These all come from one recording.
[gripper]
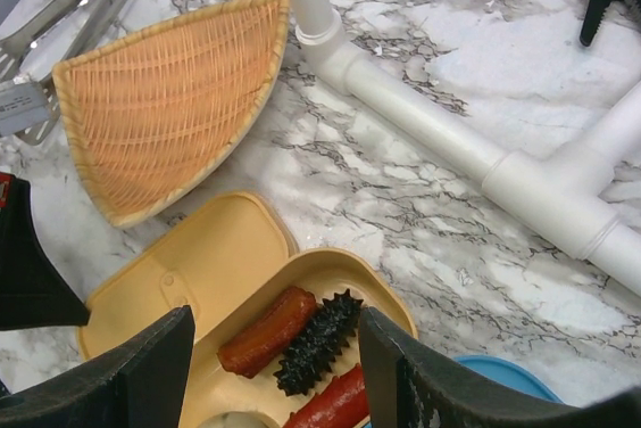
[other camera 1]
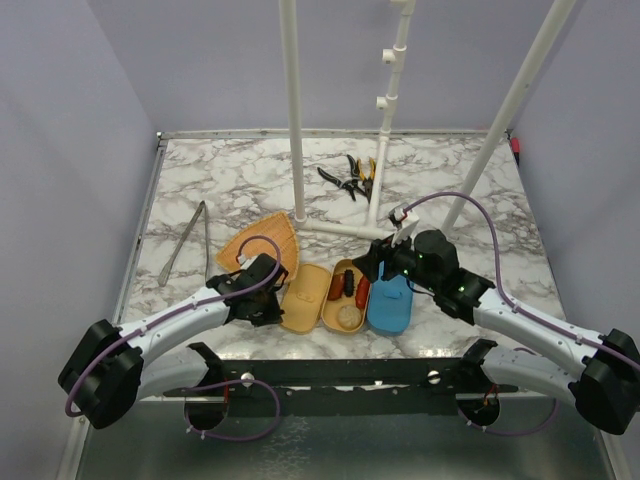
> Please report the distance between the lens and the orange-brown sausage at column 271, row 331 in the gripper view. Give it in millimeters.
About 275 mm
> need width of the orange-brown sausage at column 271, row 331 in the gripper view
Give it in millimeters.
About 27 mm
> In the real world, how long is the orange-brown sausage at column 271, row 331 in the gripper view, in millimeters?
About 71 mm
